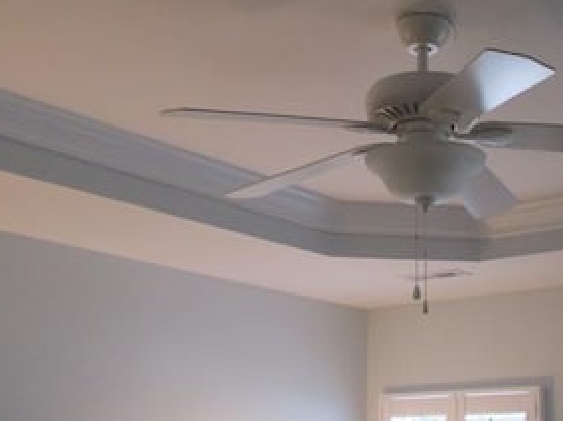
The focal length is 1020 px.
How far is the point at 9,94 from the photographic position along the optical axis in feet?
10.1

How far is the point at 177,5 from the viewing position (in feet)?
8.03

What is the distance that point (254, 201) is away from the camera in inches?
150

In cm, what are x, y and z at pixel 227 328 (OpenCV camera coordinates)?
(-23, 52, 460)

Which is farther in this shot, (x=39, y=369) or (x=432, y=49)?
(x=39, y=369)

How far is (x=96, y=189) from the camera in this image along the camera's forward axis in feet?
11.1

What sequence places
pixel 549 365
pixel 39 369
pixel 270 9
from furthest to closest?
pixel 549 365
pixel 39 369
pixel 270 9

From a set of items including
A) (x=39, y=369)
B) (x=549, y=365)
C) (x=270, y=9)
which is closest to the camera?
(x=270, y=9)

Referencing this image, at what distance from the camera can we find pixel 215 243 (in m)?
3.96

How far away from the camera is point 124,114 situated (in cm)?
321

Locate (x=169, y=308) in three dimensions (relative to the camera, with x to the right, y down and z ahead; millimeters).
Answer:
(-465, 405, 4360)

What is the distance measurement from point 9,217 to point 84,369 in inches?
28.5

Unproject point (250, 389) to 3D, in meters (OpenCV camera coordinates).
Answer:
(-0.13, 0.79, 4.65)

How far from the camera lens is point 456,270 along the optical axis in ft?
14.2

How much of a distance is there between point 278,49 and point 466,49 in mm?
500

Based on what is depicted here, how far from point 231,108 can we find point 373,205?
121 centimetres

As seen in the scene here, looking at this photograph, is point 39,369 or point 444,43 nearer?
point 444,43

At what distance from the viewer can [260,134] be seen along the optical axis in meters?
3.31

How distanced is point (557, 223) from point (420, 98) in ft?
6.68

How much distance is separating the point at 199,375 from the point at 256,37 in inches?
85.2

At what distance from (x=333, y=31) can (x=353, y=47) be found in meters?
0.12

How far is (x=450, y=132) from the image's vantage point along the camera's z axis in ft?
7.22

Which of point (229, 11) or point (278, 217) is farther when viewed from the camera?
point (278, 217)
